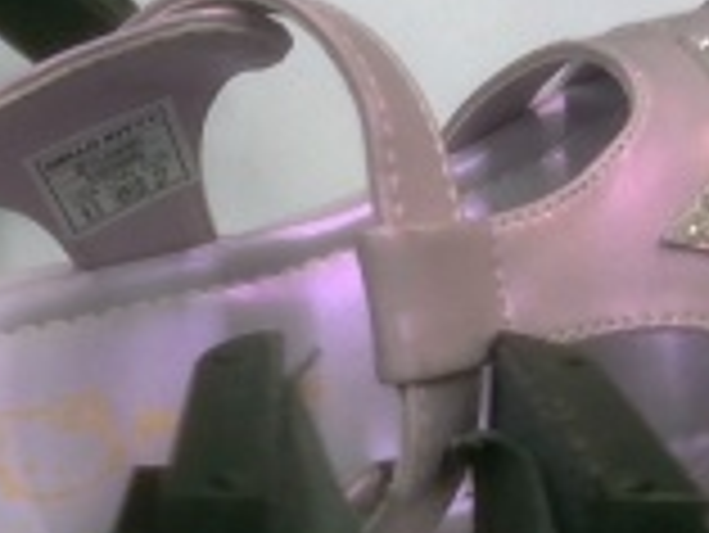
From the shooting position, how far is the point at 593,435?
3.18 inches

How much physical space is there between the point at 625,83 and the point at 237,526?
3.71 inches

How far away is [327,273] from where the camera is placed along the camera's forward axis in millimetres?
134

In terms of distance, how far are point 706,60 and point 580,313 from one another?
0.049 meters

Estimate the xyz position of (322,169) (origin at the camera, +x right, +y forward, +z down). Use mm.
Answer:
(-7, 221, -21)

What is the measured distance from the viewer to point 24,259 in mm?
201

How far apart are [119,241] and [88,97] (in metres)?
0.025

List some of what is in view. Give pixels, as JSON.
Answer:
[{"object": "pink sandal", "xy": [404, 300]}]

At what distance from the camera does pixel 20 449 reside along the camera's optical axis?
127 millimetres

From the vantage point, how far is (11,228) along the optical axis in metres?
0.208

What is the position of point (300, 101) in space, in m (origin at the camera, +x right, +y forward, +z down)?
(-0.013, 0.240, -0.039)

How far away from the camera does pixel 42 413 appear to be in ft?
0.417

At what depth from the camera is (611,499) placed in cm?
7.2

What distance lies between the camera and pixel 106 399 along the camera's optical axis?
0.424ft

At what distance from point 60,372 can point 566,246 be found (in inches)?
2.66
